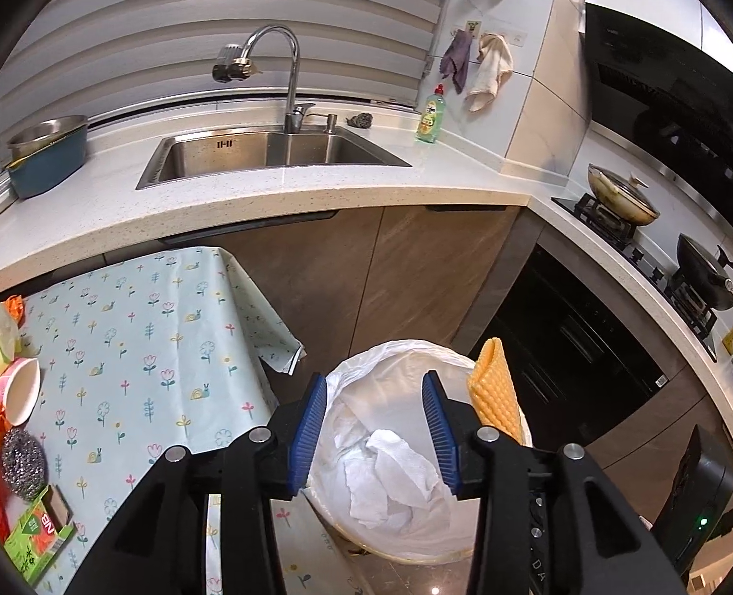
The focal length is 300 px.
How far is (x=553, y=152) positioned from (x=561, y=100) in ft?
0.76

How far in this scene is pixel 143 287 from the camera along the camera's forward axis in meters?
0.30

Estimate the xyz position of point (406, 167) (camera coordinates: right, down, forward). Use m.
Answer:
(0.088, -0.288, 0.607)

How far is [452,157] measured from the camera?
81.7 cm

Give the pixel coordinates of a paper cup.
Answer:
(20, 391)

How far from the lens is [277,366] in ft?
1.97

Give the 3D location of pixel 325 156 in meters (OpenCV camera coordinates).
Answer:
(-0.130, -0.435, 0.835)

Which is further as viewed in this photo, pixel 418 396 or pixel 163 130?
pixel 163 130

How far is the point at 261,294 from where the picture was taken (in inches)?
19.66

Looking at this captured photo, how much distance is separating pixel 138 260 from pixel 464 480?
466 mm

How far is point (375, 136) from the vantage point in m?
0.83

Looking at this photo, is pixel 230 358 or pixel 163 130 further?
pixel 163 130

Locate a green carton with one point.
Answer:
[37, 534]

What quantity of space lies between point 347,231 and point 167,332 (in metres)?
0.37

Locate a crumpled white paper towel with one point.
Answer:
(396, 474)

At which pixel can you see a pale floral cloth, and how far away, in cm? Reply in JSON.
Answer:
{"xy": [133, 364], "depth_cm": 22.7}

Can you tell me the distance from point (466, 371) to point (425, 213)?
1.251 feet

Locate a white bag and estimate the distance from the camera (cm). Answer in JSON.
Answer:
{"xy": [449, 542], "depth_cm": 20.4}

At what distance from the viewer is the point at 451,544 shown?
0.650 feet

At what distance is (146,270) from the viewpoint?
0.33 meters

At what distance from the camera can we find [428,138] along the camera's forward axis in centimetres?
90.8

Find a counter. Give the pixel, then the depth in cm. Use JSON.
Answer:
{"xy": [277, 197], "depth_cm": 40.9}

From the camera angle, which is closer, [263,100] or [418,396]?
[418,396]
